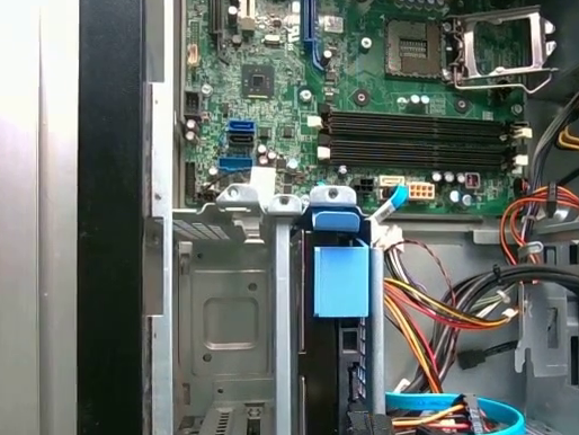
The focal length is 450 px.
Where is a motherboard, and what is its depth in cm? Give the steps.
Location: (315, 86)
Edges: (184, 101), (523, 101)
Span in the image = 523 - 184 = 339 px
Real span: about 23.9 cm
Distance = focal length * real span / span in the image = 450 * 23.9 / 339 = 31.7 cm
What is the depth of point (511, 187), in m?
0.327
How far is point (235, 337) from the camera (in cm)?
30.7
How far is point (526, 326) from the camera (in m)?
0.281
